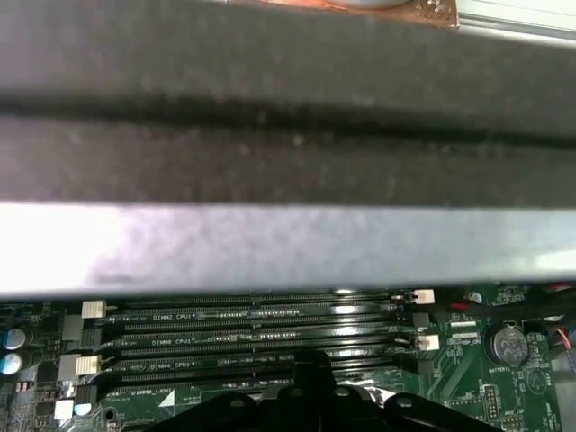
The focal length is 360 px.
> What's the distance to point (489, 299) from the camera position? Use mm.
192 mm.
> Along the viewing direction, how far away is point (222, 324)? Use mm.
161 mm.
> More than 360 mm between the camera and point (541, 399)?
No.
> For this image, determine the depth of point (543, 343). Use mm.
194 mm.
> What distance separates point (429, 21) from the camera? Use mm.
235 mm.
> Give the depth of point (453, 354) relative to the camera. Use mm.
181 mm.
